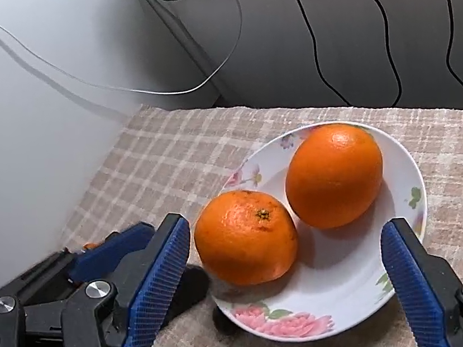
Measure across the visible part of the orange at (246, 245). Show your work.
Real size ~ 6.7 cm
Endpoints: (246, 190), (246, 285)
Size in pixels = 285 - 190 = 95 px
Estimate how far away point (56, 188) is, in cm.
46.0
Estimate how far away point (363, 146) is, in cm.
22.7
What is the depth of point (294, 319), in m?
0.204
